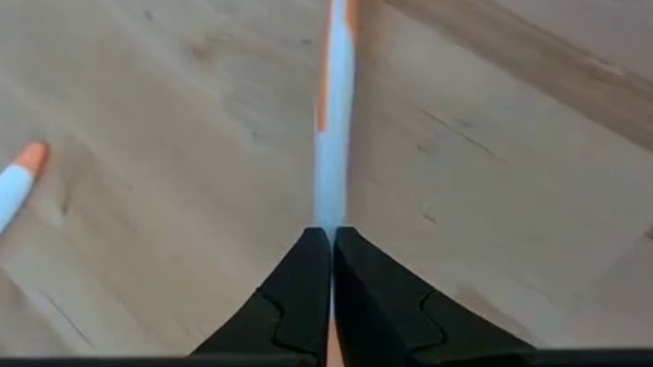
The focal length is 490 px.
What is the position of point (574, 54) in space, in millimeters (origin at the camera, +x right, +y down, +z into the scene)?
(45, -24, 92)

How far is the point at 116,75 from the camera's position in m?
0.15

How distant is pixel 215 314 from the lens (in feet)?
0.51

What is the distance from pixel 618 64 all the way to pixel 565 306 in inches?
1.91

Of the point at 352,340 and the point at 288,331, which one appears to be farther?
the point at 352,340

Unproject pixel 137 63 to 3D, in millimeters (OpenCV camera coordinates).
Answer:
(-56, -36, 143)

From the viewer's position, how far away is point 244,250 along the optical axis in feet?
0.47

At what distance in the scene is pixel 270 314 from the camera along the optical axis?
0.07 metres

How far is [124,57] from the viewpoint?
0.474 feet

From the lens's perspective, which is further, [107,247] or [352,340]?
[107,247]

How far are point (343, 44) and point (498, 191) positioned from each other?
1.81 inches

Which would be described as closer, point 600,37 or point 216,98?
point 600,37

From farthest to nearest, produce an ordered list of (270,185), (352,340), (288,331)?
(270,185), (352,340), (288,331)

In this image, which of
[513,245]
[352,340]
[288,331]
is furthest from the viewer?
[513,245]

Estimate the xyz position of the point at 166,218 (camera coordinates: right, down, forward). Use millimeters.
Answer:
(-51, 11, 153)

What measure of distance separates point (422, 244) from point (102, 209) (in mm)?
112

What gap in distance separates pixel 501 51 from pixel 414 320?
58 millimetres

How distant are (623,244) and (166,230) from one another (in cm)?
12.1

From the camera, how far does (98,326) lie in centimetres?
18.7

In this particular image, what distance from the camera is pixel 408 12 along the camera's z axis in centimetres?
10.4

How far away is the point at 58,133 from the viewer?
16.9cm

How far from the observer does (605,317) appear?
4.01 inches
